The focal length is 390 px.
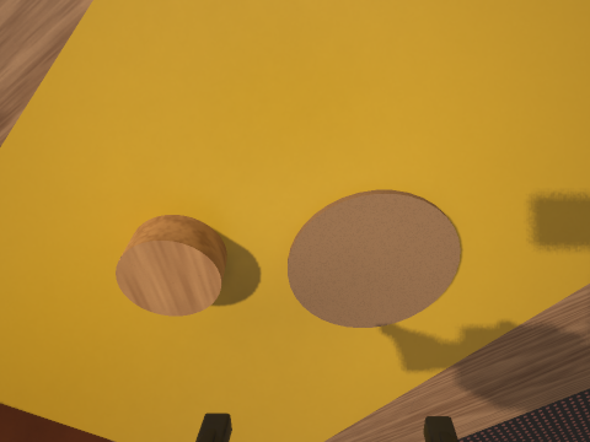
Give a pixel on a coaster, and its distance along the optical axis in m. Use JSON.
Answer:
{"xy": [373, 259], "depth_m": 0.222}

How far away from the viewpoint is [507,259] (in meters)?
0.229

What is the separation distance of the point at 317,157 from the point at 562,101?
0.119m

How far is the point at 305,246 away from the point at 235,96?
0.086 meters

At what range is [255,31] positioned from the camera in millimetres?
160

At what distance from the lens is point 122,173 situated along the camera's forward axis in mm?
194

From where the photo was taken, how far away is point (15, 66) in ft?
0.555

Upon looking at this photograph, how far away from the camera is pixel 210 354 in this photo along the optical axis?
270 millimetres

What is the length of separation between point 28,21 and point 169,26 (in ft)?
0.174

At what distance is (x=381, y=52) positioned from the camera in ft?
0.538

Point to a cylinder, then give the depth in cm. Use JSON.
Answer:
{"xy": [172, 265], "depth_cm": 19.7}

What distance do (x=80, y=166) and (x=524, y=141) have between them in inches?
8.48

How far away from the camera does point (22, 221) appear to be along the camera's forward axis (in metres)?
0.209

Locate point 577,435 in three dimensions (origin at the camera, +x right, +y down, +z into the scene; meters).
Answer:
(1.480, 1.126, 1.936)

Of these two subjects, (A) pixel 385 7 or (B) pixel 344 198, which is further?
(B) pixel 344 198

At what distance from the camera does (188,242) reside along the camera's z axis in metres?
0.193

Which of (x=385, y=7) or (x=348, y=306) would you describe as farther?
(x=348, y=306)

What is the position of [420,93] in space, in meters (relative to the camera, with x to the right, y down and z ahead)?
(0.058, -0.058, 0.174)
